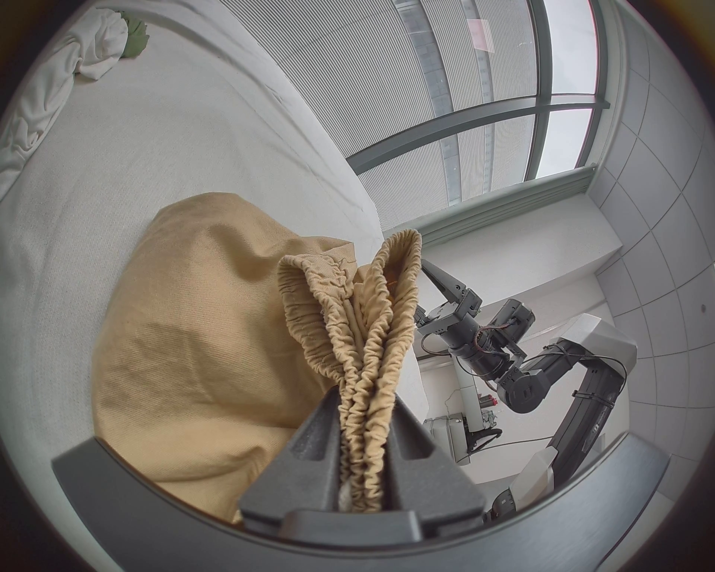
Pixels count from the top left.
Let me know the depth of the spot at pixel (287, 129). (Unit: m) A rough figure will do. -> 0.39 meters
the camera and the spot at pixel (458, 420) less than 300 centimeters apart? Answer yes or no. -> yes
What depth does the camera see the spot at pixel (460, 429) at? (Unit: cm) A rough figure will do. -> 160 centimeters
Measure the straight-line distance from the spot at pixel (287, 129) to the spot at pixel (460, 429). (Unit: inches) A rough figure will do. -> 103 inches
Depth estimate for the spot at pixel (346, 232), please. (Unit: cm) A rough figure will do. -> 57 centimeters
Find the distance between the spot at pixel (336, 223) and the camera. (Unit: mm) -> 511 millimeters
